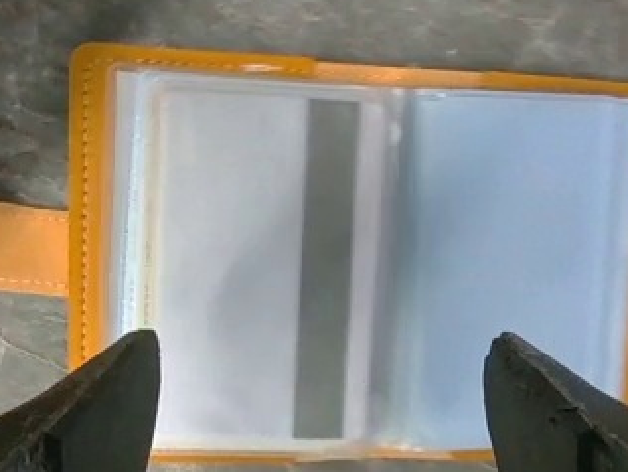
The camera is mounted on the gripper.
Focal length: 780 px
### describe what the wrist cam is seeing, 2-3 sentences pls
An open wallet-like holder with a tan-orange stitched cover and clear plastic sleeves lies on a mottled grey surface. The left sleeve holds a whitish card with a dark grey stripe, and the right side looks pale blue. Two dark gripper fingers reach in from the bottom corners.

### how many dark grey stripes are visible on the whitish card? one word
One

### How far from the camera would you say the card holder seen at (x=374, y=267) is? Use centimeters.
I'd estimate 19.8 cm.

### How far into the scene is point (x=261, y=245), counting from the camera? Use centimeters.
19.5 cm or so.

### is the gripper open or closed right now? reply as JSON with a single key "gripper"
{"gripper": "open"}

